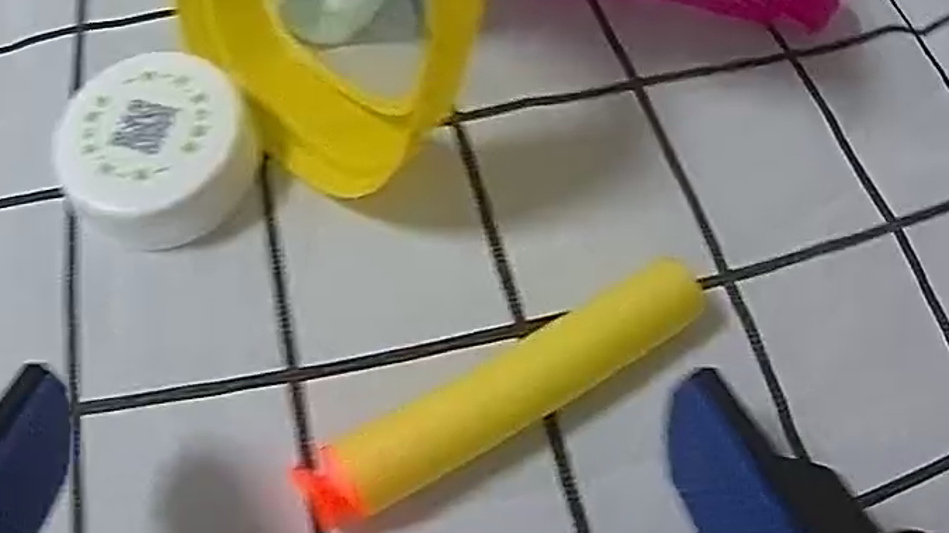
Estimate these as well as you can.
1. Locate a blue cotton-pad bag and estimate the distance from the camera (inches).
not in the image
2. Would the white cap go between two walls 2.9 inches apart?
yes
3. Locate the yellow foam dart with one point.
(508, 394)
